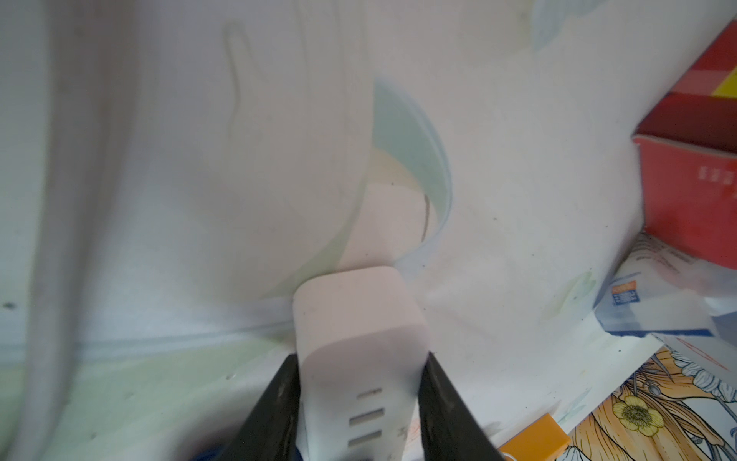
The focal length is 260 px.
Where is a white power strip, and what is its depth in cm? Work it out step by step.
Position in the image: (359, 322)
Opposite edges: (300, 371), (425, 360)
Size in the image = √((425 - 300)² + (371 - 360)²) = 125 px
Actual size ≈ 3.8 cm
Depth = focal length × actual size / size in the image = 260 × 3.8 / 125 = 7.9 cm
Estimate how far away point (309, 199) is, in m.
0.074
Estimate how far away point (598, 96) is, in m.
0.102
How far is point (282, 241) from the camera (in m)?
0.077
